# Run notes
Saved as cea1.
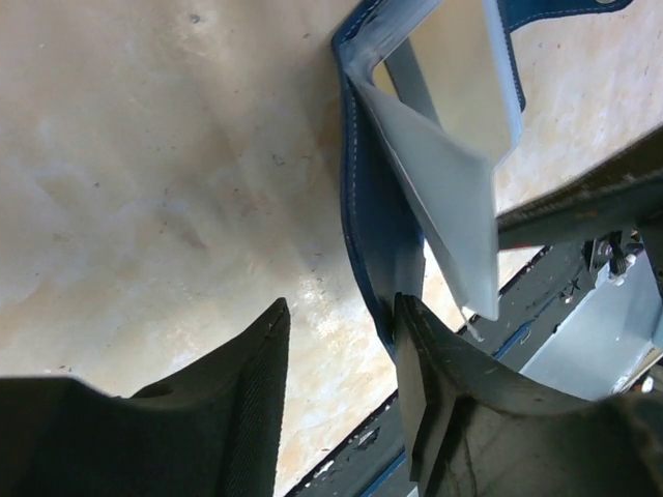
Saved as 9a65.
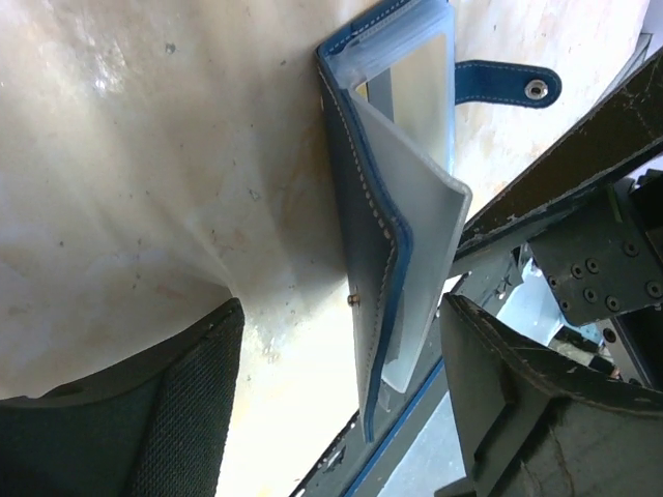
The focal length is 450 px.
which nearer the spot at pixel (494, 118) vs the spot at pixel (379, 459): the spot at pixel (494, 118)
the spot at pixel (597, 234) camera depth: 6.1in
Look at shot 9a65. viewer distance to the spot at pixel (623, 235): 5.7in
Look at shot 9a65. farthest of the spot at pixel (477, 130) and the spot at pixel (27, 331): the spot at pixel (477, 130)
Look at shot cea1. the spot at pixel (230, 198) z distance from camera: 5.8in
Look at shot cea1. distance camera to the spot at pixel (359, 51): 5.7in
